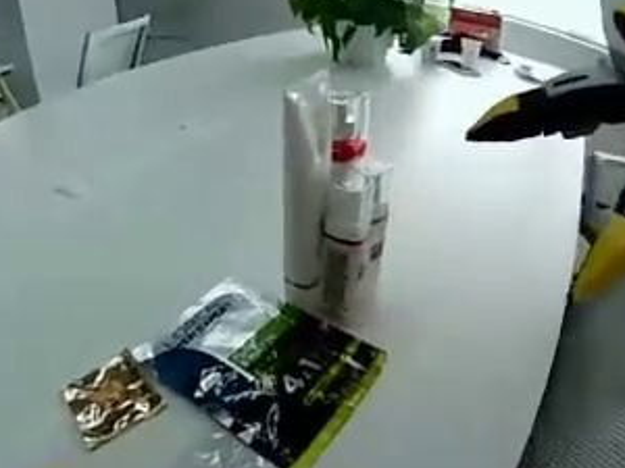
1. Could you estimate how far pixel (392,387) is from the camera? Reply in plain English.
11.6 inches.
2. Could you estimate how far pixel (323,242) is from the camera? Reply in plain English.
12.2 inches.
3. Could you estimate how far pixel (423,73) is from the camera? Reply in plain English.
43.7 inches.
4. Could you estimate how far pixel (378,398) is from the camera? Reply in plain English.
11.3 inches.
